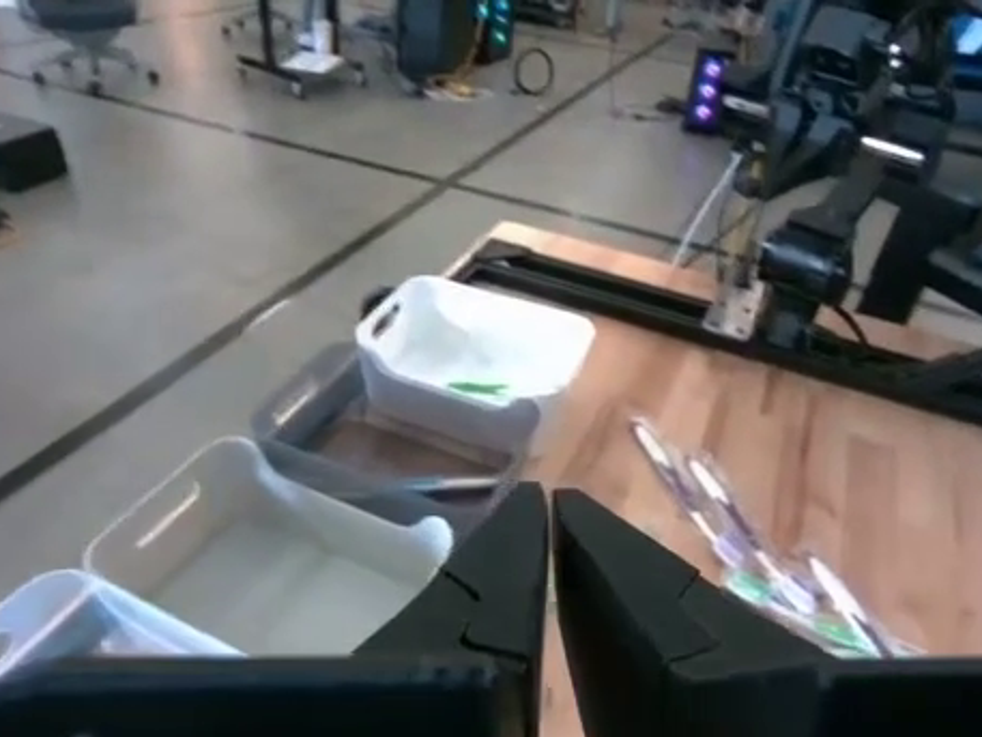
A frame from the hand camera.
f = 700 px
> Do you know how wide the white bin near 458,340 is (meters)?
roughly 0.193m
> what is distance of the white bin near 458,340 to the camera
Give it in meters.
roughly 0.696m
